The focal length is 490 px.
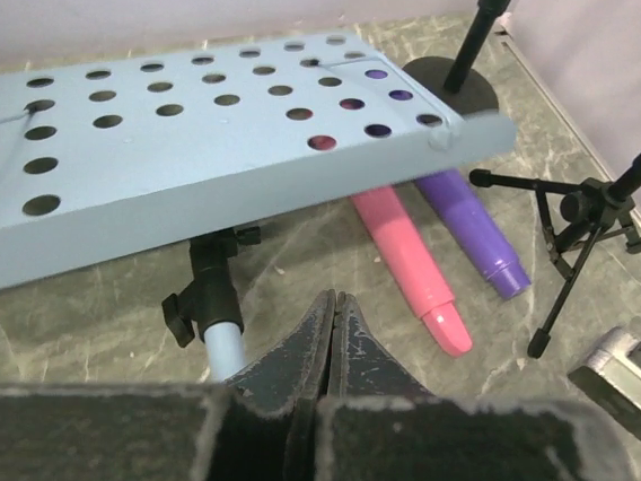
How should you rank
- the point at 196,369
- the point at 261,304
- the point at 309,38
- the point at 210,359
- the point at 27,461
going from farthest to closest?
the point at 309,38 → the point at 261,304 → the point at 196,369 → the point at 210,359 → the point at 27,461

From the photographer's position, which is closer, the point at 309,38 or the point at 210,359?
the point at 210,359

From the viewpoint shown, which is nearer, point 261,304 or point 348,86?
point 261,304

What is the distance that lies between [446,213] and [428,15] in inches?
11.36

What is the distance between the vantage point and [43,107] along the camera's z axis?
0.378 m

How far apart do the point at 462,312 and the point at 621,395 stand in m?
0.196

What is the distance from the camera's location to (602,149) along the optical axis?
1.725ft

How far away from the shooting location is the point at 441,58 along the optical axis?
49.7 centimetres

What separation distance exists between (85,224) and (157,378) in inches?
4.52

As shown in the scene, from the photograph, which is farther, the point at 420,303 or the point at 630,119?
the point at 630,119

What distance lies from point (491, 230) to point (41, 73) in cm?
38.3

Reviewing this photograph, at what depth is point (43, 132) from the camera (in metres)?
0.344

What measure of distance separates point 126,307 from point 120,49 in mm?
257

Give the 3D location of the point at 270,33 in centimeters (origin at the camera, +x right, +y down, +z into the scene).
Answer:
(-5.0, -21.2, 50.5)

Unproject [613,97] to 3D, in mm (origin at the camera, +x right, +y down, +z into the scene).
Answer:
(314, -153, 496)

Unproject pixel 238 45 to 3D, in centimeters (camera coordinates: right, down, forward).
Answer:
(-7.5, -18.1, 46.1)

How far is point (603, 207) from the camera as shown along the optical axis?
0.326m

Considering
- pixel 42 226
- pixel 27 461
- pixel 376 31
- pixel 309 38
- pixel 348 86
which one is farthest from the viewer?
pixel 376 31

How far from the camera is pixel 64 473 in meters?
0.032

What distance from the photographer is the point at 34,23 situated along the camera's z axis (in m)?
0.419

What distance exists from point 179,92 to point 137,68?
0.207 ft

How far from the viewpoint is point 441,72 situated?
48.2cm

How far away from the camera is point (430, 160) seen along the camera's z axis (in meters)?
0.320
